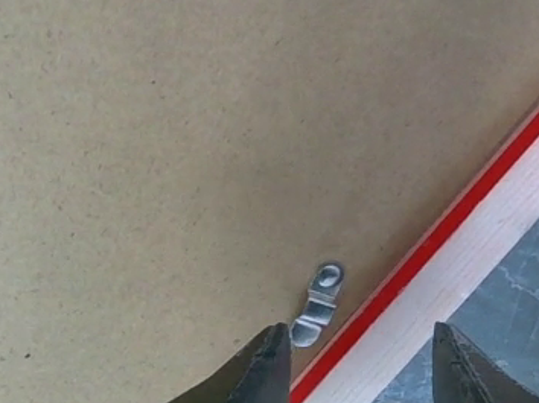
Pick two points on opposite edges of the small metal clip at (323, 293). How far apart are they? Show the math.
Real span ≈ 2.3 cm
Edge pixels: (301, 345), (337, 263)
Apparent span = √((337 - 301)² + (345 - 263)²) = 90 px
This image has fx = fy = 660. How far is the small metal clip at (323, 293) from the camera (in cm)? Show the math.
Distance = focal length · real span / apparent span = 660 · 2.3 / 90 = 16.9 cm
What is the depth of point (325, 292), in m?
0.16
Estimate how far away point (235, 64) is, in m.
0.14
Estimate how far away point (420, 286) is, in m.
0.16
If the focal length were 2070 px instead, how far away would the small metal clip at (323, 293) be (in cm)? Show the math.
Distance = focal length · real span / apparent span = 2070 · 2.3 / 90 = 52.9 cm
